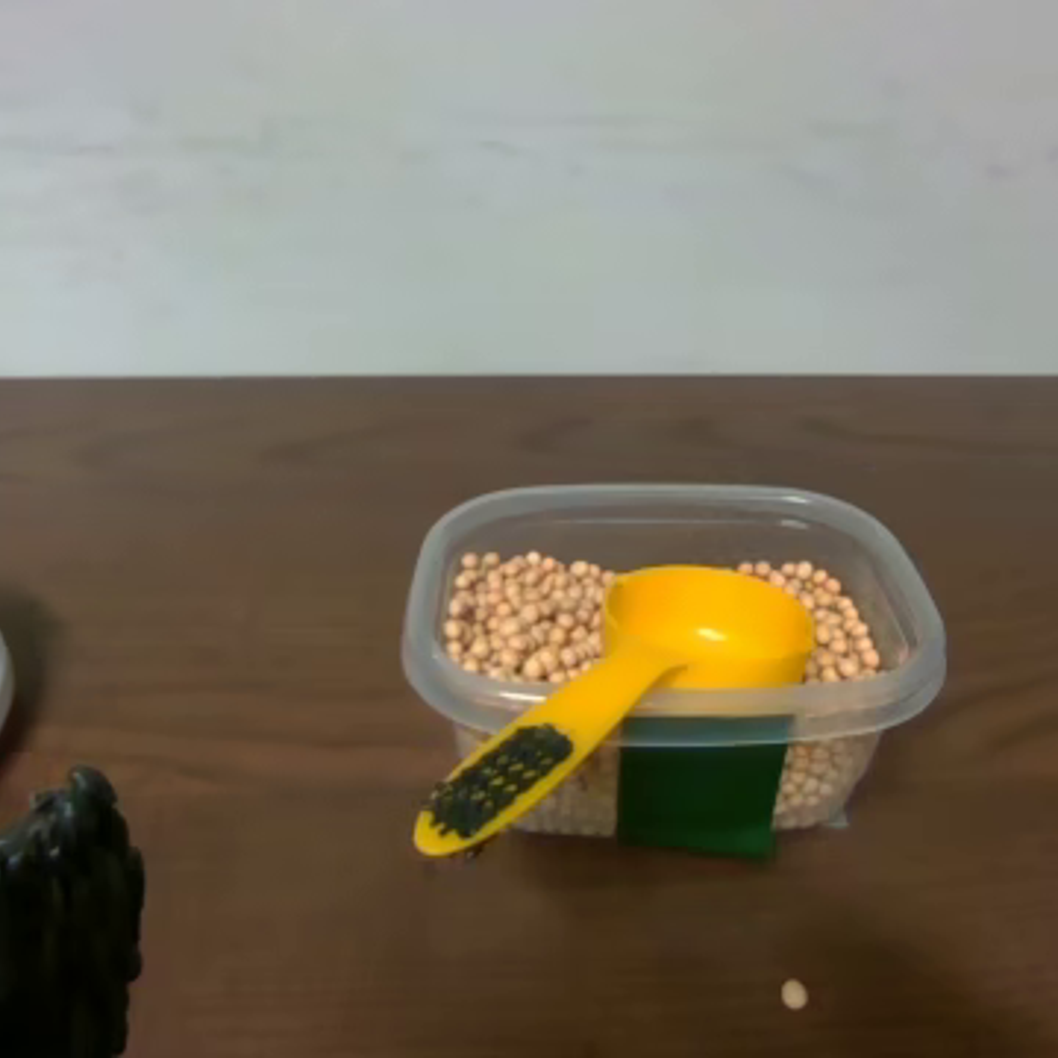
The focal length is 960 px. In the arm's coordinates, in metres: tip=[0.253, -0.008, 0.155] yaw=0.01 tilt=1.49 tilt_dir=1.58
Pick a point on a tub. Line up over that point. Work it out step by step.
Tub: at (653, 792)
Spot straight below the gripper: below the picture
Gap right in the picture ≈ 0.020 m
Gap up in the picture ≈ 0.140 m
Picture right, in the arm's axes = (cos(yaw), sin(yaw)) = (cos(0.01), sin(0.01)) = (1.000, 0.010)
Picture up, in the arm's axes = (-sin(yaw), cos(yaw)) = (-0.010, 1.000)
Move = gap right × picture right + gap up × picture up = 0.020 × (1.000, 0.010) + 0.140 × (-0.010, 1.000) = (0.019, 0.140) m
New position = tip + move = (0.253, -0.008) + (0.019, 0.140) = (0.272, 0.132) m
Distance to move = √(0.019² + 0.140²) = 0.141 m
Lined up already (within 0.02 m)? 0.141 ≥ 0.02, so no
